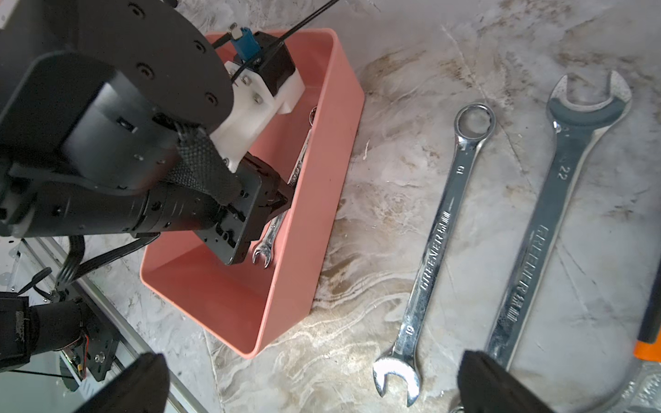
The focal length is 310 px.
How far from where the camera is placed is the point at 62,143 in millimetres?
114

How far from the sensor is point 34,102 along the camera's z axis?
0.097 metres

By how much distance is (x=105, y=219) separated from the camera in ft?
0.486

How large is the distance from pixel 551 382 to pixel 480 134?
0.540 ft

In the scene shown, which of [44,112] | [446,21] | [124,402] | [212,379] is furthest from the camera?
[212,379]

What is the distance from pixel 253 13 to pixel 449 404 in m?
0.427

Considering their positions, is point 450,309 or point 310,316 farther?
point 310,316

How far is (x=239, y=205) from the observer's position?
204 mm

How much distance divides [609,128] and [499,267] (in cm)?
11.0

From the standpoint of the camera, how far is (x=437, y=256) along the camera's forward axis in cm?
24.8

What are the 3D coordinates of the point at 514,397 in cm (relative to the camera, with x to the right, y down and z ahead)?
(4.3, 4.2, 7.8)

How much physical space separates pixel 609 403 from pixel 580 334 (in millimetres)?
36

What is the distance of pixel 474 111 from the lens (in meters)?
0.248

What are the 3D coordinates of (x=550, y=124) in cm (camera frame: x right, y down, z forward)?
(15.6, -5.5, 22.6)

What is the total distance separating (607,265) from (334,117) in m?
0.202

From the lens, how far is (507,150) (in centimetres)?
23.7

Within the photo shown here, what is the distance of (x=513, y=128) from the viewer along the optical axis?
0.236 metres

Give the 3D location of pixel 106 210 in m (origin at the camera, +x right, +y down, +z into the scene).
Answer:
(-0.110, 0.002, 0.147)

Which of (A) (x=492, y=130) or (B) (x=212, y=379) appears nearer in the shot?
(A) (x=492, y=130)

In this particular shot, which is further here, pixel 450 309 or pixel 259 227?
pixel 450 309

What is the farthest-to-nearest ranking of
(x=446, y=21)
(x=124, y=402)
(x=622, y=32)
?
(x=446, y=21), (x=622, y=32), (x=124, y=402)

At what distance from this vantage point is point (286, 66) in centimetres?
20.6

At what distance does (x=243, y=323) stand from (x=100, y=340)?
12.26 inches
